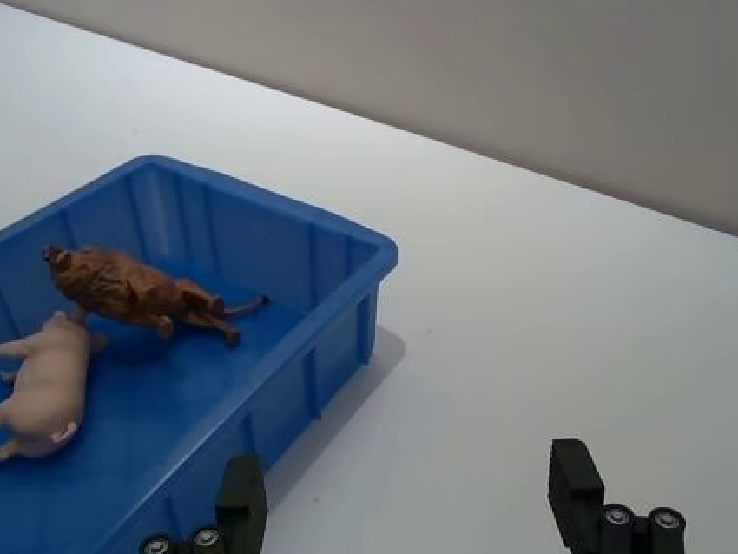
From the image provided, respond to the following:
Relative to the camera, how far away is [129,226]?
0.414 metres

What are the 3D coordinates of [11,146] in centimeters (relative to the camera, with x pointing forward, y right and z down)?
(56.3, -29.1, -10.6)

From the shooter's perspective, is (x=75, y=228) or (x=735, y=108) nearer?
(x=75, y=228)

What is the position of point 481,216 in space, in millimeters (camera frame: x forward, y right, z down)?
(504, 83, -45)

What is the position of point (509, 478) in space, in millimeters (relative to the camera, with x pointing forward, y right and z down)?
(323, 67, 97)

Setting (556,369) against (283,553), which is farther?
(556,369)

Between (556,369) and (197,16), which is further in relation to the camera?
(197,16)

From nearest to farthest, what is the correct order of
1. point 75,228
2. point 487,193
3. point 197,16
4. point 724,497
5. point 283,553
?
point 283,553 → point 724,497 → point 75,228 → point 487,193 → point 197,16

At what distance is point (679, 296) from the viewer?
1.437ft

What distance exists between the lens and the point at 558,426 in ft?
1.146

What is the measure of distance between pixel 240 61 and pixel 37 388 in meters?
0.449

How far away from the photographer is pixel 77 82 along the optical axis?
663 mm

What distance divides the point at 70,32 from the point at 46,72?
0.113 meters

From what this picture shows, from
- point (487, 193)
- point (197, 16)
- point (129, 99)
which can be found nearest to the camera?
point (487, 193)

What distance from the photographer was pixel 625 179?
0.531 m

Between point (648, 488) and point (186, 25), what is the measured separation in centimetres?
60.7

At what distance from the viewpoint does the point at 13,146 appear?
56.3 centimetres

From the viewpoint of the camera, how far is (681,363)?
38.8cm

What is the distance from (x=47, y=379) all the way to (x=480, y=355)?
0.739 ft

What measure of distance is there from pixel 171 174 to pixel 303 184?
14.1 centimetres

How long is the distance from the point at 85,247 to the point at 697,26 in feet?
1.347

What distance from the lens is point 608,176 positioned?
1.765 ft

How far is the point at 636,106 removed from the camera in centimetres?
49.8
